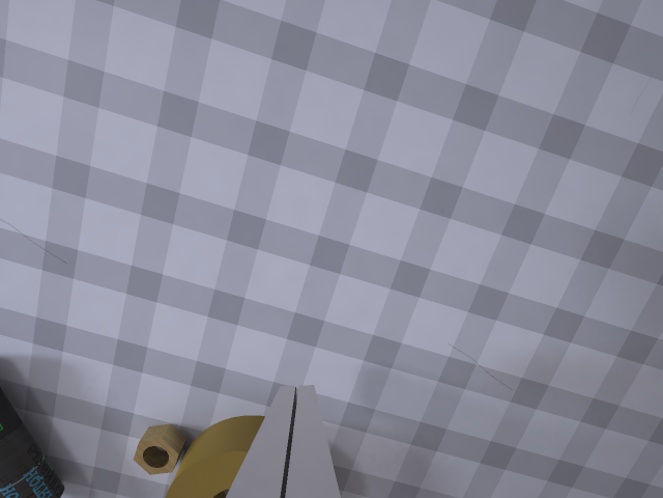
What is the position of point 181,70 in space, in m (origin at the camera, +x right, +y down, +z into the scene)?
(-0.048, -0.057, 0.120)

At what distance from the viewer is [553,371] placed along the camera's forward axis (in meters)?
0.147

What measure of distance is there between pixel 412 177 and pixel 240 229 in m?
0.063

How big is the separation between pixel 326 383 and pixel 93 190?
0.111 metres

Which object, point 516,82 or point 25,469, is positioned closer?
point 516,82

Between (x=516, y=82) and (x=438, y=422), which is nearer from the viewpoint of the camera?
(x=516, y=82)

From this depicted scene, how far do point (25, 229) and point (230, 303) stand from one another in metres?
0.077

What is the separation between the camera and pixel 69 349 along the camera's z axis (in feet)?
0.476

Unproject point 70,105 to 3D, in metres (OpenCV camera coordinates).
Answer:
(-0.086, -0.047, 0.123)

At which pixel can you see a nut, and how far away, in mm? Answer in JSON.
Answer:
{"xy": [155, 455], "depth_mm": 153}

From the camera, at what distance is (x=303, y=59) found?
0.119 m

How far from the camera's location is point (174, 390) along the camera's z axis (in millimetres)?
149

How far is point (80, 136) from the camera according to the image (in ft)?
0.412

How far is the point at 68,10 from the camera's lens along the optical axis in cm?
11.6

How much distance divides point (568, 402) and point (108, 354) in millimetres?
183

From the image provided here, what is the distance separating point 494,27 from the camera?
0.117 meters

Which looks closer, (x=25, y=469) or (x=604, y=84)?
(x=604, y=84)

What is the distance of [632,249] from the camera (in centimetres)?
13.5
